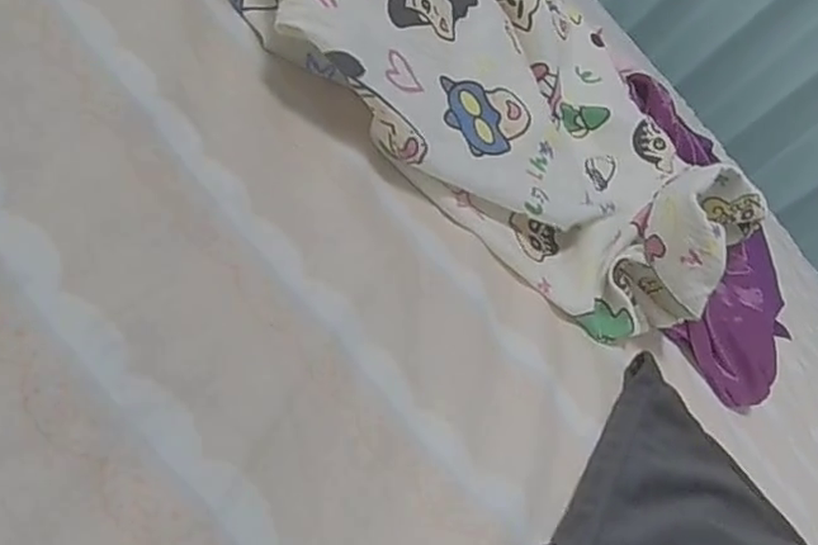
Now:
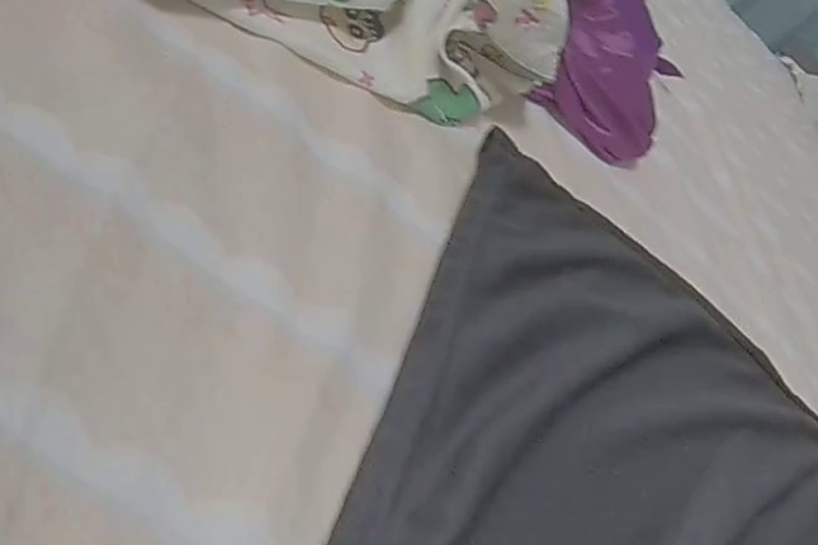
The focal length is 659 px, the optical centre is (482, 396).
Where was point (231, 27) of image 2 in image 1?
[439, 212]
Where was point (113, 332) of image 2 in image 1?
[315, 443]
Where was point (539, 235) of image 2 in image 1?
[672, 456]
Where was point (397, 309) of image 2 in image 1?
[553, 495]
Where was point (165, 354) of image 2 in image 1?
[356, 477]
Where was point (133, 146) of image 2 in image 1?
[353, 287]
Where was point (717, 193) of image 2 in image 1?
[813, 450]
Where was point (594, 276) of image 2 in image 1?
[715, 504]
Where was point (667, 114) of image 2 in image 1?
[781, 369]
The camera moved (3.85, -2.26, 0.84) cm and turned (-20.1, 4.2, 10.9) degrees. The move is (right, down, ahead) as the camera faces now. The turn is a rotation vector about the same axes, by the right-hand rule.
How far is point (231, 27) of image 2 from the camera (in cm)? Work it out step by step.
Match in image 1: (439, 212)
Lens distortion: too large to triangulate
Estimated depth ≈ 24.0 cm
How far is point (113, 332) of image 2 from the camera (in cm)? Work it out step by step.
Match in image 1: (315, 443)
Lens distortion: too large to triangulate
Estimated depth ≈ 16.8 cm
